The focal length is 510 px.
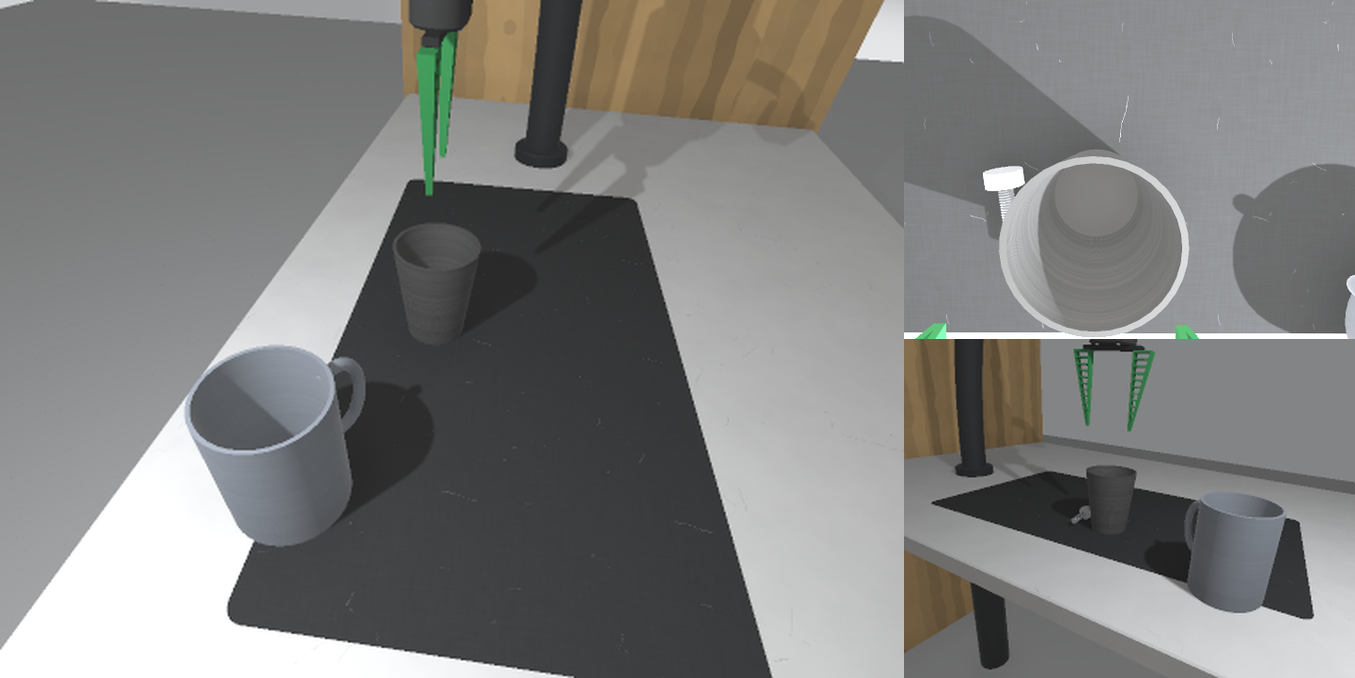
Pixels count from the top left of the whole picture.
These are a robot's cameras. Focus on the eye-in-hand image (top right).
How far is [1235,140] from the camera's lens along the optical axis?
32.0cm

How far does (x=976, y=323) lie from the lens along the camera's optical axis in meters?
0.334

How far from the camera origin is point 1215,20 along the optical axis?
0.305m

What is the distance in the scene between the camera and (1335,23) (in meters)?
0.310

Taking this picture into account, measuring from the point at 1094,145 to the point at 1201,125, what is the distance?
0.067m

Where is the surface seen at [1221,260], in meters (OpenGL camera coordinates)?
(0.059, -0.059, -0.334)

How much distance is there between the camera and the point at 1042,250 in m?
0.269

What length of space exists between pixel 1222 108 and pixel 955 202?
0.581 feet

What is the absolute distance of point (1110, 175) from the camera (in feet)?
1.035

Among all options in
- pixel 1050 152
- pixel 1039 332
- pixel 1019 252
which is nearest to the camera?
pixel 1019 252

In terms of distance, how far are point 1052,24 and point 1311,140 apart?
0.570ft

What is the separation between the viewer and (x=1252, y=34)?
308 mm

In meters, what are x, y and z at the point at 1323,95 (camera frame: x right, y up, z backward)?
(0.118, 0.045, -0.317)

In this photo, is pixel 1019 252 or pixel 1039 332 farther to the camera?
pixel 1039 332

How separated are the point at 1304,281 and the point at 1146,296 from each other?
14.6cm

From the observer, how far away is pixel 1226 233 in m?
0.331
